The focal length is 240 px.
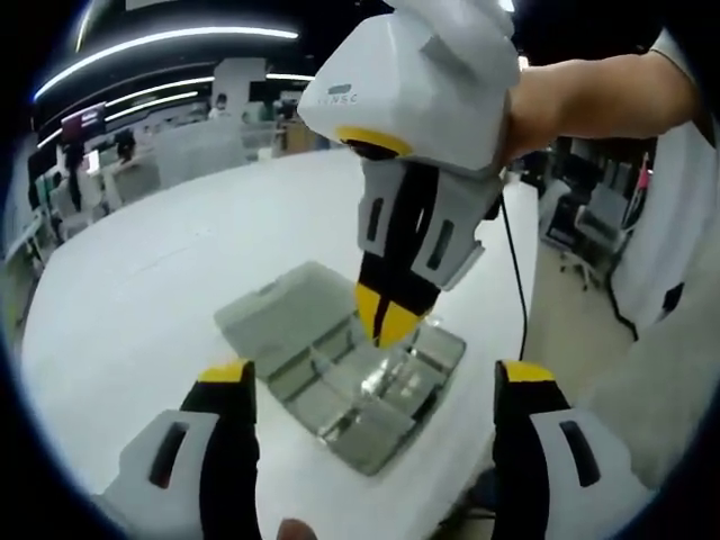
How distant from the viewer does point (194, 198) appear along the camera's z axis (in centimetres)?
60.0

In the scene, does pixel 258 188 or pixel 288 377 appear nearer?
pixel 288 377

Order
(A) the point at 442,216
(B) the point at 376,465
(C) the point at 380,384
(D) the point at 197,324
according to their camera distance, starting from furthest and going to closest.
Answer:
(D) the point at 197,324
(C) the point at 380,384
(B) the point at 376,465
(A) the point at 442,216

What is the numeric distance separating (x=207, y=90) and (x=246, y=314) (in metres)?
4.751

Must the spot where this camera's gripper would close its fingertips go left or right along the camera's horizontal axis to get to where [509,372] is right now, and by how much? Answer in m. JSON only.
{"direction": "right", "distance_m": 0.068}

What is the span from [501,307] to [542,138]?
0.305 meters

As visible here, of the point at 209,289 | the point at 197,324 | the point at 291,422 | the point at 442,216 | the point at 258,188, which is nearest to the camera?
the point at 442,216

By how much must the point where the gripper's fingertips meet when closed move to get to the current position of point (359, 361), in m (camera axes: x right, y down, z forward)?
(-0.010, 0.060, 0.124)

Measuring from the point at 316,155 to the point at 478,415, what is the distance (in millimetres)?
1261

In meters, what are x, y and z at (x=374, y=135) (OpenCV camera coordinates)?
(0.001, -0.037, 0.065)

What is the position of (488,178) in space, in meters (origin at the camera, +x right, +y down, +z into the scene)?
(0.053, -0.037, 0.094)

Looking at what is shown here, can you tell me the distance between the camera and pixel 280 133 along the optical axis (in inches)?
140.48

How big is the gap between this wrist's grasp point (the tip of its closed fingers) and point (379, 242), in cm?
6.4

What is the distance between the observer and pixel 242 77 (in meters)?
2.837

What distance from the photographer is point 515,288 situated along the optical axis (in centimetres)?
37.9

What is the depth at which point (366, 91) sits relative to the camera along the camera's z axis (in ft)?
0.177

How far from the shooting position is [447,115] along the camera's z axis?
0.178 ft

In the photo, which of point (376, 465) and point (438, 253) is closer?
point (438, 253)

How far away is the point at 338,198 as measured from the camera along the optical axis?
0.635m

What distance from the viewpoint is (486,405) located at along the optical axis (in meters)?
0.205

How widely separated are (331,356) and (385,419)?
0.091 meters

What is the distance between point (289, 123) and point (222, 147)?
10.965 ft

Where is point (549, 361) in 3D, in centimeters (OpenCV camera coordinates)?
(113.0, 63.5, 109.5)

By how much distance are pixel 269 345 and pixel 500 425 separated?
22.9cm

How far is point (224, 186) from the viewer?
0.692 meters

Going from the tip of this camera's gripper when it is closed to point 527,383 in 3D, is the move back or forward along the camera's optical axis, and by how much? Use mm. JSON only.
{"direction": "back", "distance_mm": 46}
